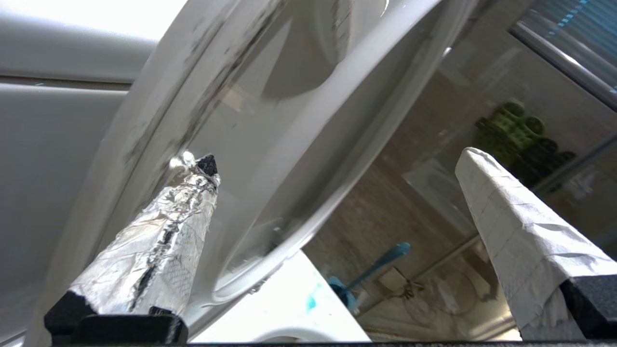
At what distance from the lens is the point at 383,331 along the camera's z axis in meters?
1.00

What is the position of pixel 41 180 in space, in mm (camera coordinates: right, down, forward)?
(-160, 2, 189)

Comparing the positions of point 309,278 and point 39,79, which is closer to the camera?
point 39,79

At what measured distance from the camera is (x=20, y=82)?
0.494 feet

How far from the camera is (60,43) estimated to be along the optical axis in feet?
0.51

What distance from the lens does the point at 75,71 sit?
0.16 meters

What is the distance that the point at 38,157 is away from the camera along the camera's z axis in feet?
0.59

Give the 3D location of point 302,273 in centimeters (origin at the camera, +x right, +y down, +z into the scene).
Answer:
(-1.0, 16.4, 53.6)

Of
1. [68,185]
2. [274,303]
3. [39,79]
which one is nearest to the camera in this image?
[39,79]

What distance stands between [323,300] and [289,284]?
0.224 feet

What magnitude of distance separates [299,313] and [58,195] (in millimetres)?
382

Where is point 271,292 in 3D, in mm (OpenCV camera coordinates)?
(-57, 177, 483)

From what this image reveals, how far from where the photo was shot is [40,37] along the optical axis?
5.80 inches

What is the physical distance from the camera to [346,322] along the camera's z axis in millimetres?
522

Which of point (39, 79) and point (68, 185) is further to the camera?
point (68, 185)

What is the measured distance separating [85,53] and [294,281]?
1.421 feet

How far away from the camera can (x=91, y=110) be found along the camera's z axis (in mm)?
182

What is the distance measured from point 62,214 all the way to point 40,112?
8.7 centimetres

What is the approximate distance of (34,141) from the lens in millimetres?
171

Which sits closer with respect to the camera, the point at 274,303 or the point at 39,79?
the point at 39,79

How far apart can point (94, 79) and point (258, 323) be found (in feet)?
1.25

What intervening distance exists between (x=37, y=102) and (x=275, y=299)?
1.314 feet

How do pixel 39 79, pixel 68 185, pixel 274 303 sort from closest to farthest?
pixel 39 79, pixel 68 185, pixel 274 303
